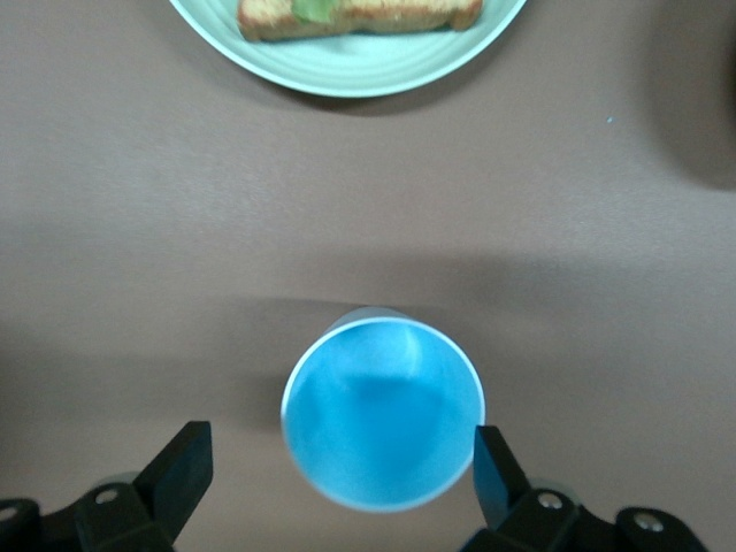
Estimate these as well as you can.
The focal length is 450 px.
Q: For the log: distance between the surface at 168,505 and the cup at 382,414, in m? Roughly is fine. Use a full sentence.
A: Going straight from the surface at 168,505 to the cup at 382,414 covers 0.14m.
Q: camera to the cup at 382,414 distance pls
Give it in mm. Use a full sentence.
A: Measured from the camera, the cup at 382,414 is 241mm away.
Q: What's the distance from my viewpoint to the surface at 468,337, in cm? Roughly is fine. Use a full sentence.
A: From where the picture was taken, the surface at 468,337 is about 25cm away.
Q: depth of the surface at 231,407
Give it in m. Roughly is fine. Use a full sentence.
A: Along the camera's viewing axis, the surface at 231,407 is 0.25m out.
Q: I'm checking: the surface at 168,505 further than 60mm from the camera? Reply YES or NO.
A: YES.
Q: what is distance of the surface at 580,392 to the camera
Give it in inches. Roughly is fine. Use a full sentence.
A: Looking through the camera, the surface at 580,392 is about 10in away.
